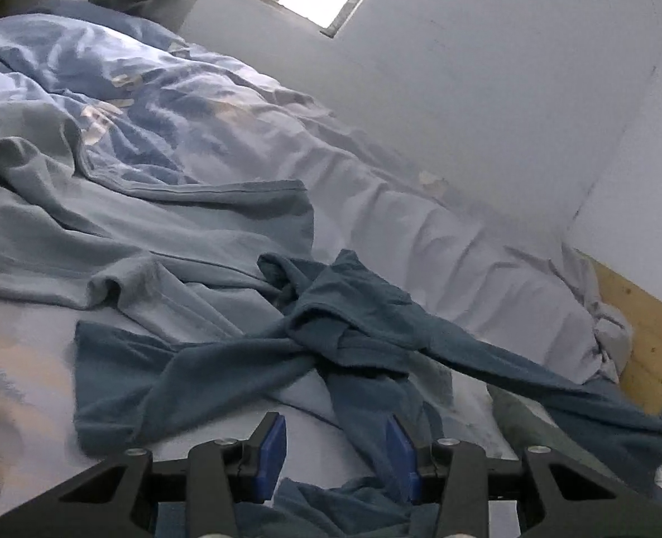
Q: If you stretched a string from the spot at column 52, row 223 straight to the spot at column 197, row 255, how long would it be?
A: About 14.6 centimetres.
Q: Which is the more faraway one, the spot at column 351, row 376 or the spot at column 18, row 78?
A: The spot at column 18, row 78.
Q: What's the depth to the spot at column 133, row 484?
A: About 7.2 centimetres.
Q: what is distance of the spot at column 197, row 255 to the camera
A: About 38.5 centimetres.
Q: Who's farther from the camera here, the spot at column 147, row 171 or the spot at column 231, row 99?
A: The spot at column 231, row 99.
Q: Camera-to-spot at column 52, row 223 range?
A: About 27.4 centimetres.
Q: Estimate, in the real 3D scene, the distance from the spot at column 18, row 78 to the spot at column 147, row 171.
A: About 38.2 centimetres.
